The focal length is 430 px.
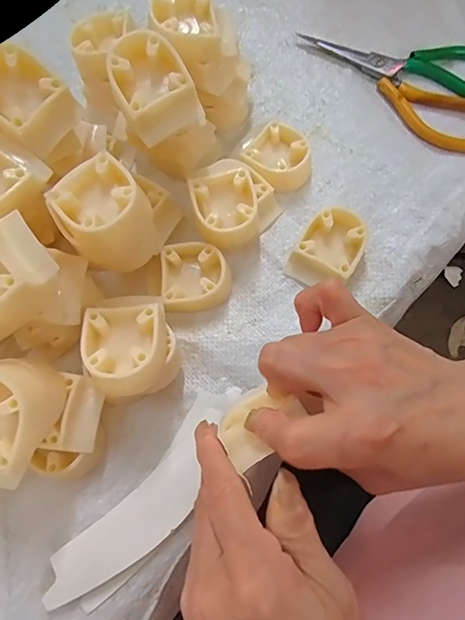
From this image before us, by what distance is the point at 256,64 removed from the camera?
385 mm

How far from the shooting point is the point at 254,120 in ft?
1.208

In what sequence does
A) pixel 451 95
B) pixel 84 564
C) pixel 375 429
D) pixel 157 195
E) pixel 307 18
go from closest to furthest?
pixel 375 429, pixel 84 564, pixel 157 195, pixel 451 95, pixel 307 18

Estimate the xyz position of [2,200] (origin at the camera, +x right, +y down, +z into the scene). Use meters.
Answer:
(-0.134, -0.064, 0.248)

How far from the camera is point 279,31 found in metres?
0.399

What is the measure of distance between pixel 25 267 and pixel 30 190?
62 mm

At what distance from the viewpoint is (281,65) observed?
384mm

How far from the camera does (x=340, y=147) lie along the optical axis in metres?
0.356

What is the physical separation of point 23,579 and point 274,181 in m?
0.318

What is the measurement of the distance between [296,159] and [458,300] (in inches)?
34.84

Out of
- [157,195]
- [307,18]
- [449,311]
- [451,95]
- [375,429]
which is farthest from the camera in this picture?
[449,311]

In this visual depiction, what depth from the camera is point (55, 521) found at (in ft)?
0.900

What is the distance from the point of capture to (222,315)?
313 millimetres

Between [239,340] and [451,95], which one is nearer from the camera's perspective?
[239,340]

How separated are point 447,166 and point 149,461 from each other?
1.049ft

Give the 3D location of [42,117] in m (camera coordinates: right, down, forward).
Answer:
(-0.120, -0.121, 0.268)

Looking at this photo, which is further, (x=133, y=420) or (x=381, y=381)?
(x=133, y=420)

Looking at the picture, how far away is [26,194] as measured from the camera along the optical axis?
256mm

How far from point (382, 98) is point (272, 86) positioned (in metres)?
0.096

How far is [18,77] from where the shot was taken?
0.265 meters

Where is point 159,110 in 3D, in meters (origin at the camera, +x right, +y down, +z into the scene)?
(-0.046, -0.126, 0.268)

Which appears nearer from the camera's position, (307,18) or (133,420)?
(133,420)

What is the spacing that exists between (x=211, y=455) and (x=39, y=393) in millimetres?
101
